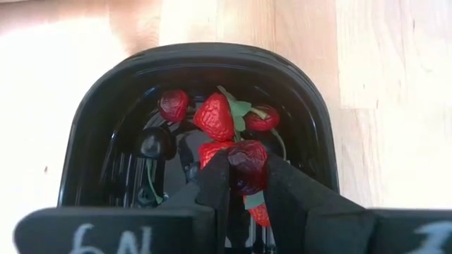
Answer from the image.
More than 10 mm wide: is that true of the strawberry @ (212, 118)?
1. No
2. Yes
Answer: 2. Yes
